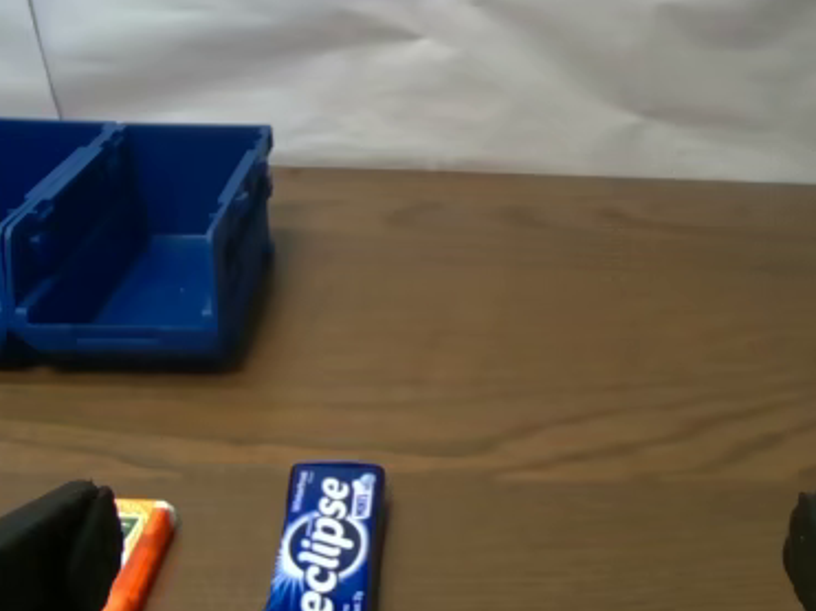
Right or left — which way should the gripper go to back away from the blue pack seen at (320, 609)?
Answer:
right
fingertips past the blue pack after moving the gripper 4 centimetres forward? Answer yes or no.
Answer:
no
